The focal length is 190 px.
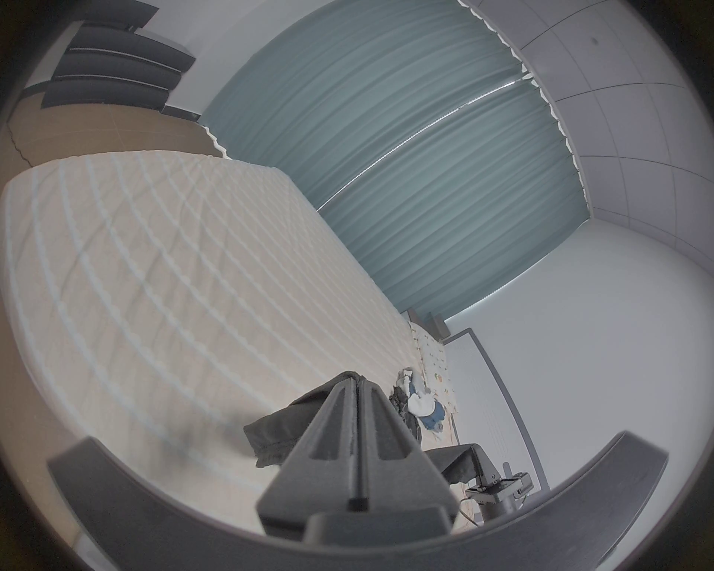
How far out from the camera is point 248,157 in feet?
4.67

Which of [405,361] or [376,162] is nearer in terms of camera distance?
[405,361]

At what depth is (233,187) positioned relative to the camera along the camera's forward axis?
1.978 ft

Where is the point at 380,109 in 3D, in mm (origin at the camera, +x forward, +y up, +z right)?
(1197, 1404, 192)

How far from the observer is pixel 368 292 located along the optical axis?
4.094 ft

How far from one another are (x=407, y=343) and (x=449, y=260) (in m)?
0.94

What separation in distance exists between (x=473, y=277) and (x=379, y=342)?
55.40 inches

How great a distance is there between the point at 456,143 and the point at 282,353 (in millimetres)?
1865

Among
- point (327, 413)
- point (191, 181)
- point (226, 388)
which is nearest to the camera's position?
point (327, 413)

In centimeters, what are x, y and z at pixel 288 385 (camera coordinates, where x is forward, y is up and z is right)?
(38.7, -22.3, -15.2)

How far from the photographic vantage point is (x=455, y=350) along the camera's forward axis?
1579mm

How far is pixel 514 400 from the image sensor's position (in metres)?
0.92

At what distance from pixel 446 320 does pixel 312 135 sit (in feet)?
7.25

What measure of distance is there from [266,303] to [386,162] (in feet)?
4.84

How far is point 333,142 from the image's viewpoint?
135.0 cm

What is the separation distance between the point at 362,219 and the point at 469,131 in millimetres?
1215

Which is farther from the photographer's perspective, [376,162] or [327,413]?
[376,162]

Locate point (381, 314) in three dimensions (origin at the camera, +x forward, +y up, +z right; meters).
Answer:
(1.214, -0.183, 0.160)

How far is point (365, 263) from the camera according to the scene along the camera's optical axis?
1.81m

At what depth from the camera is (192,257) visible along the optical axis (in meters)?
0.34

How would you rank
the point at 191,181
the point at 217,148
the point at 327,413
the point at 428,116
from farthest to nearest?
the point at 217,148
the point at 428,116
the point at 191,181
the point at 327,413

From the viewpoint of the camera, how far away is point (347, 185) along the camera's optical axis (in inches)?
59.28

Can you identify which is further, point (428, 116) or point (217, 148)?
point (217, 148)
